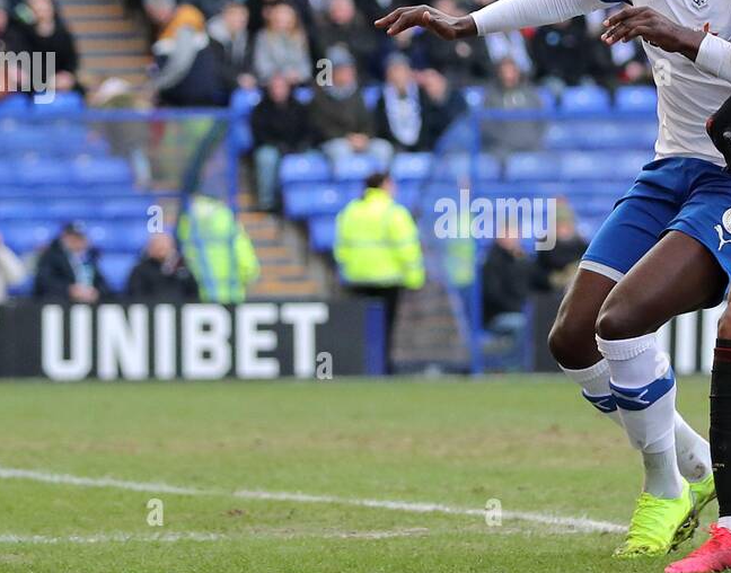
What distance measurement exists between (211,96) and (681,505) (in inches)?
490

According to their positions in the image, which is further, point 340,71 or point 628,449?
point 340,71

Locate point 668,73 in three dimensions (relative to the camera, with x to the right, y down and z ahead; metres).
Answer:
(1.08, -0.76, 8.52)

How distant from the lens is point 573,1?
871 cm

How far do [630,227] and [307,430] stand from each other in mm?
6287

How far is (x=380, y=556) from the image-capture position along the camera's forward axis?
340 inches

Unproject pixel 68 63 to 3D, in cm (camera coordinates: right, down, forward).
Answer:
(-255, -192, 2078)

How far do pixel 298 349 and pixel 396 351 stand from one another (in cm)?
82

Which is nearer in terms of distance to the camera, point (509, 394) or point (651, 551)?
point (651, 551)

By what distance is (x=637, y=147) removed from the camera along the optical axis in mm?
19713

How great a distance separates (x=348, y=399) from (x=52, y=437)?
345 centimetres

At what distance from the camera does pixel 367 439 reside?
547 inches

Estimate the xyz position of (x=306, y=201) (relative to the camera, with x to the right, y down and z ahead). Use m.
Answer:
(-0.49, -0.71, 20.04)

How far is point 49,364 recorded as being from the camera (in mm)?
19151

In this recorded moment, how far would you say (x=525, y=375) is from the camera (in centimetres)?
1965

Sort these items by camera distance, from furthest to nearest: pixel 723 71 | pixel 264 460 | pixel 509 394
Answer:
pixel 509 394 → pixel 264 460 → pixel 723 71

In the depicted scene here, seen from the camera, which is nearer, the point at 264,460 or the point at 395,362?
the point at 264,460

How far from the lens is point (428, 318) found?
776 inches

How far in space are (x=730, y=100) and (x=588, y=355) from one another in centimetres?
107

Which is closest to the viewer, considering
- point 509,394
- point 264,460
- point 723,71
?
point 723,71

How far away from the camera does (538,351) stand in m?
19.6

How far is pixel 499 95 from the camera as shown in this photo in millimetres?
19851

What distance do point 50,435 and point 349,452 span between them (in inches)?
80.9
